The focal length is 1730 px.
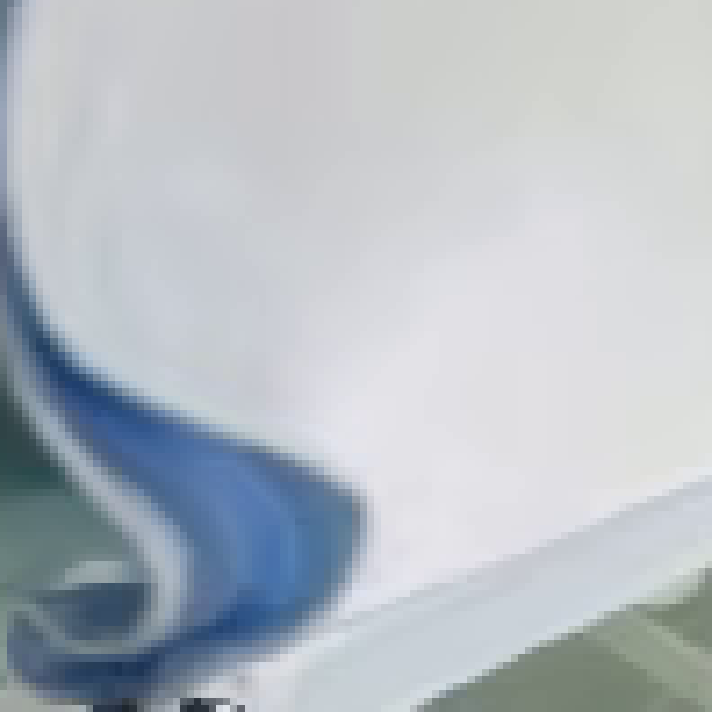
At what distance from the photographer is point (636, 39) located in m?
0.193

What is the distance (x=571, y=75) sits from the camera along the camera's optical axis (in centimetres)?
18.9

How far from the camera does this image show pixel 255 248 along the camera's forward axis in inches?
6.67

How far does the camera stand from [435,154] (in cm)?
18.0

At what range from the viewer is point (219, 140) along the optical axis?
155 mm

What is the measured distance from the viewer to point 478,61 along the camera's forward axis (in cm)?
17.5

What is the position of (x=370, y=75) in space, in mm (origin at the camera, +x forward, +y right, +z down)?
(164, 1, -26)

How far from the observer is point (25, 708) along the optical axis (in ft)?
0.638

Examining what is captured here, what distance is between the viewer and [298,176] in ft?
0.547

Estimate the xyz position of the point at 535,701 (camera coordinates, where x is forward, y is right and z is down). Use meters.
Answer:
(0.326, 0.034, 0.065)

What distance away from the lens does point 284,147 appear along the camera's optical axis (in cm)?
16.3

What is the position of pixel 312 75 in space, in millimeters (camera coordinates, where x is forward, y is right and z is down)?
(159, -4, -25)

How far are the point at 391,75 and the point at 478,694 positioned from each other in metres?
0.160

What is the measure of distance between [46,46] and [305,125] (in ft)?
0.113
